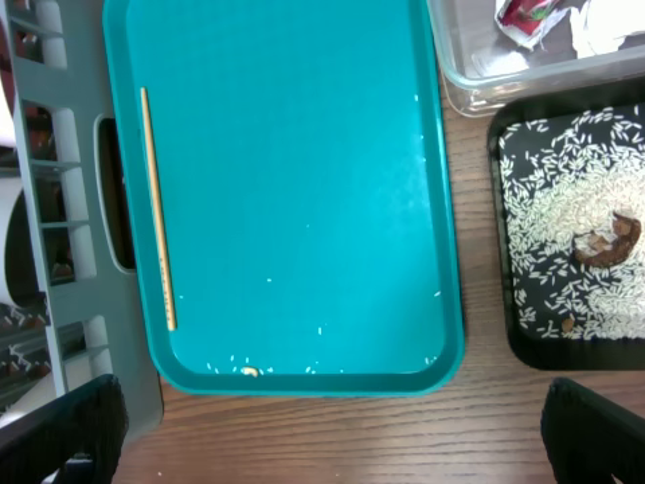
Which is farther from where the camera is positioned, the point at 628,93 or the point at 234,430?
the point at 234,430

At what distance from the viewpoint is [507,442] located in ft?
1.137

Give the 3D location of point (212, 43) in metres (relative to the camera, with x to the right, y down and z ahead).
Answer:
(-0.099, -0.180, 0.396)

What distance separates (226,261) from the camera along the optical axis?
1.354 feet

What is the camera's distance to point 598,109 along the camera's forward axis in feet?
0.988

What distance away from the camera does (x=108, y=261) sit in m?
0.412

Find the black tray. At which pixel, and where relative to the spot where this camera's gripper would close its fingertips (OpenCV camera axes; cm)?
(512, 323), offset (14.4, 2.8, 23.7)

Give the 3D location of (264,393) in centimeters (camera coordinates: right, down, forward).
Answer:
(-5.4, 13.9, 40.2)

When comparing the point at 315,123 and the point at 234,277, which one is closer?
the point at 315,123

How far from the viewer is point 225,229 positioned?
41.0 cm

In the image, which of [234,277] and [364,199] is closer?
[364,199]

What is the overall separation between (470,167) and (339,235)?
0.120 m

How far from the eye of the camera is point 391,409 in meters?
0.377

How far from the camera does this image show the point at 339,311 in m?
0.381

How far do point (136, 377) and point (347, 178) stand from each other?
28.4 cm

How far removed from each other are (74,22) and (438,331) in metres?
0.426

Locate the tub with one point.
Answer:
(457, 67)

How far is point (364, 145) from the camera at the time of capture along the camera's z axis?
0.359 metres

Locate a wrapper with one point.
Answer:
(524, 14)

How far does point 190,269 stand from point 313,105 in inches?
7.70
